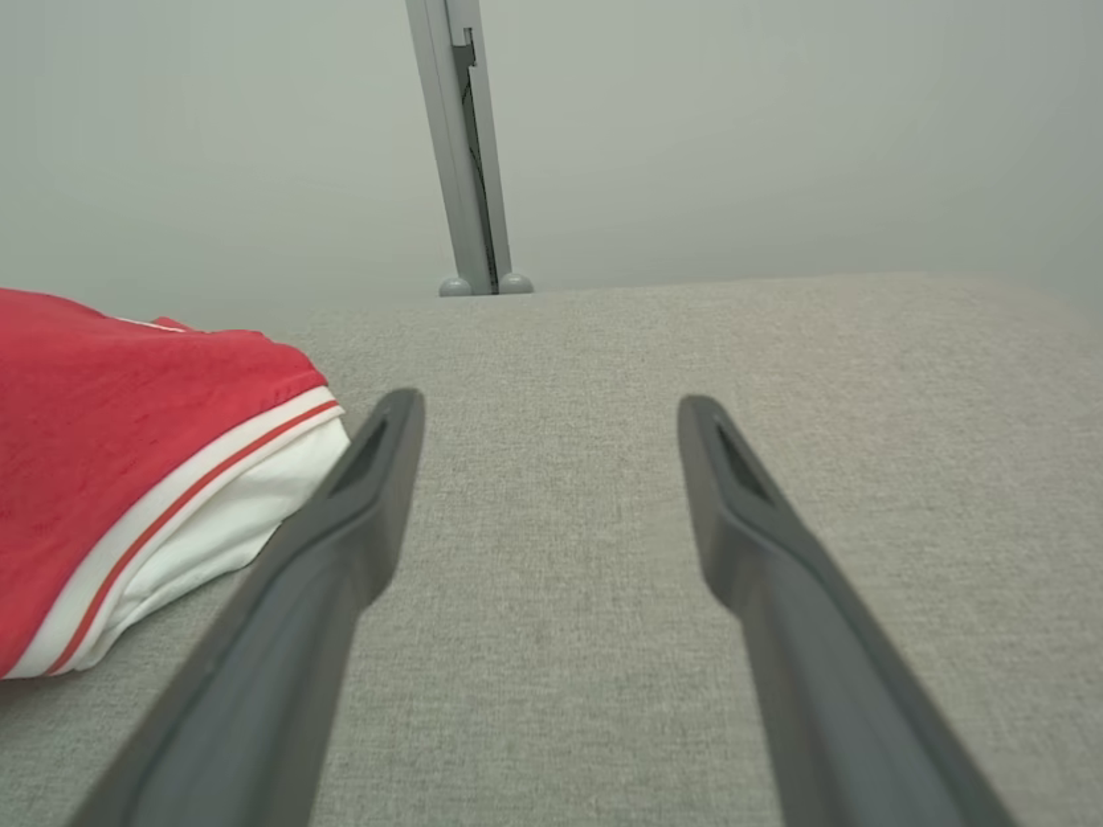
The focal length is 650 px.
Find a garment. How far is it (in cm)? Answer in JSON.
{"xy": [93, 463], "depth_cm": 22.7}
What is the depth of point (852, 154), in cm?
64.7
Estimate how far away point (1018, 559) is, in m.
0.236
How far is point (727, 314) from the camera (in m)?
0.406
